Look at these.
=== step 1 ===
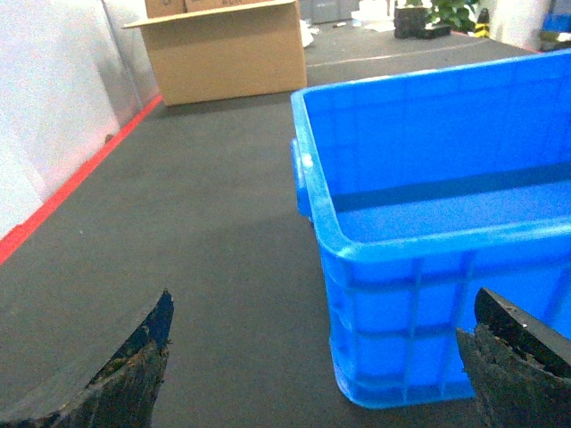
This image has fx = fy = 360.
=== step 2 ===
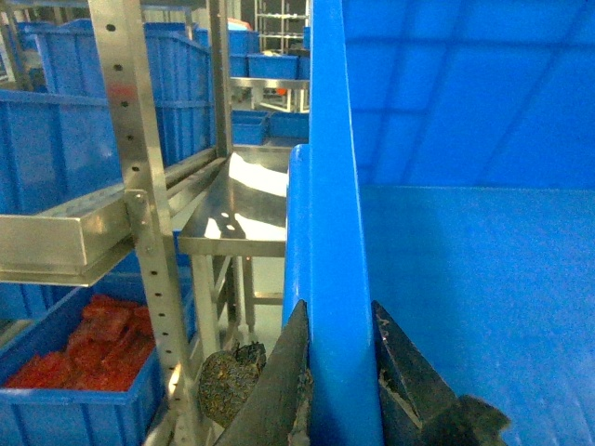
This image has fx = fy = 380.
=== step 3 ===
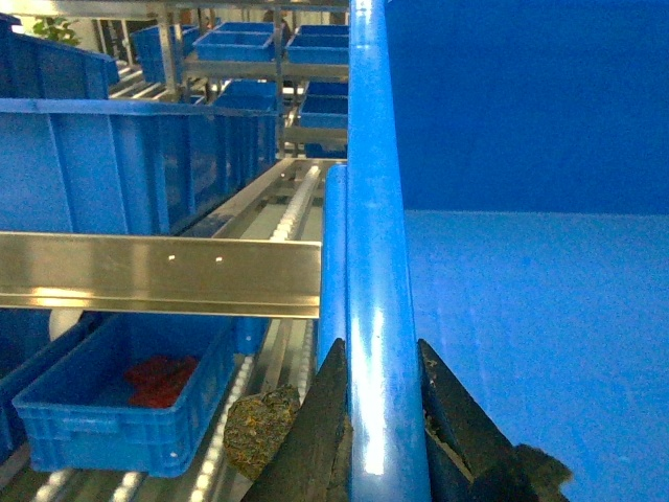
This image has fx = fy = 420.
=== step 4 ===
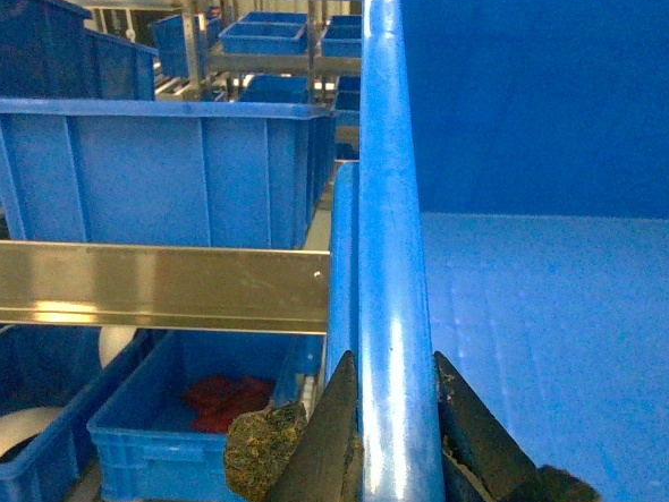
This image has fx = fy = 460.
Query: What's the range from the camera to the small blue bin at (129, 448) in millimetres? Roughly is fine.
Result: 776 mm.
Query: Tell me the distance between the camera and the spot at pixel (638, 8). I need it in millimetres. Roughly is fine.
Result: 199 mm.
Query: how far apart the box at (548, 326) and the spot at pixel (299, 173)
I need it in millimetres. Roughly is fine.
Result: 293 mm.
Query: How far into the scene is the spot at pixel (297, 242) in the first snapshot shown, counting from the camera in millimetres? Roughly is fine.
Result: 483 mm.
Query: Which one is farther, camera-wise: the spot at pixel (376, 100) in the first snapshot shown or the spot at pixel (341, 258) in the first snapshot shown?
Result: The spot at pixel (376, 100) in the first snapshot shown.
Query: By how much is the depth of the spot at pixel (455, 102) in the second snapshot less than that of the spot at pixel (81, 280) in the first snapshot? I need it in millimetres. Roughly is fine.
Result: 241 mm.
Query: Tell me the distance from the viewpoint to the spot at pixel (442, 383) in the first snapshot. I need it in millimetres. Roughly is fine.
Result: 271 mm.
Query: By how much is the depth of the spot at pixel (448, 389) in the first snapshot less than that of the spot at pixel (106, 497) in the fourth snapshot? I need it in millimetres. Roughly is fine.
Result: 541 mm.
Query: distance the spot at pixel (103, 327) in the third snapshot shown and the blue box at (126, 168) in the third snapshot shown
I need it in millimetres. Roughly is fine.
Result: 750 mm.
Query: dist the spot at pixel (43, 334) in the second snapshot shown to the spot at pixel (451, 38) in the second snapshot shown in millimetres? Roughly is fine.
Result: 1144 mm.
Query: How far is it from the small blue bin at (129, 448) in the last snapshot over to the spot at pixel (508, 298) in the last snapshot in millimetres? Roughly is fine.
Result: 738 mm.
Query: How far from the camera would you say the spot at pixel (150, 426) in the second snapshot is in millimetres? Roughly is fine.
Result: 831 mm.
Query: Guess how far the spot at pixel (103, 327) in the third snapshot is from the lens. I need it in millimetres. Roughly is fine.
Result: 1075 mm.
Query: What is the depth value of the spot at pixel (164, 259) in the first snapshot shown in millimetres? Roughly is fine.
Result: 493 mm.
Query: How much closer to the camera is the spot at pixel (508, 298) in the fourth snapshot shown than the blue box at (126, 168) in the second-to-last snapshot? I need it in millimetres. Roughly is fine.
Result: 204 mm.
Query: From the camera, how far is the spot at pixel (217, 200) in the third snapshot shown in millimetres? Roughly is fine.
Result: 660 mm.
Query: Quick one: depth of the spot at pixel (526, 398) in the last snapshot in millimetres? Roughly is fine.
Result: 239 mm.
